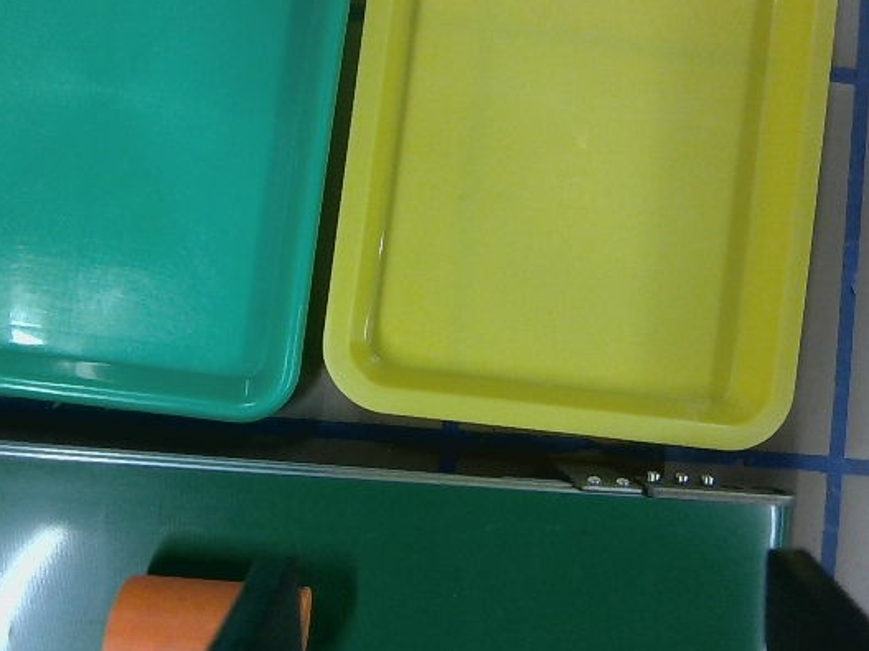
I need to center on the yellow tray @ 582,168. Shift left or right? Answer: Right.
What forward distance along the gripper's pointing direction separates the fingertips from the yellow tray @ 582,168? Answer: 11.8 in.
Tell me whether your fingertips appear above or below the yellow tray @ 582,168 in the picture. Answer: Below.
